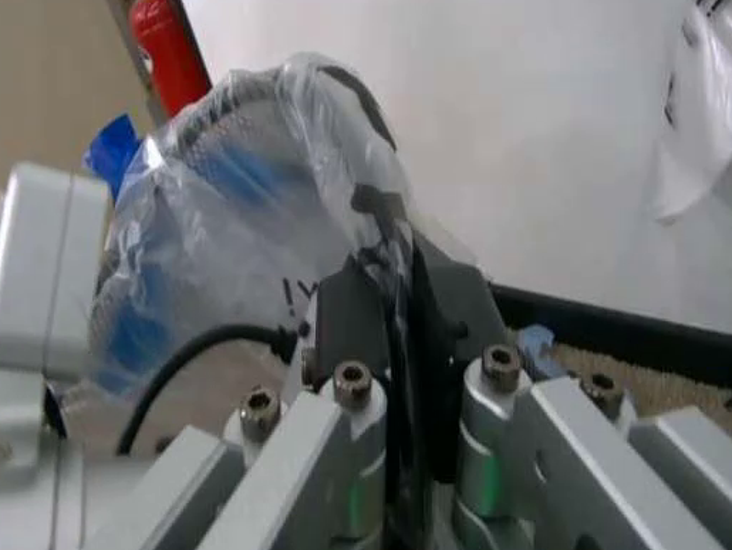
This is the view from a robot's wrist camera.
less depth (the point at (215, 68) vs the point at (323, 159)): The point at (323, 159)
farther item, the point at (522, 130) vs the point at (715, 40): The point at (522, 130)
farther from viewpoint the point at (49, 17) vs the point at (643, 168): The point at (49, 17)
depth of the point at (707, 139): 34 centimetres
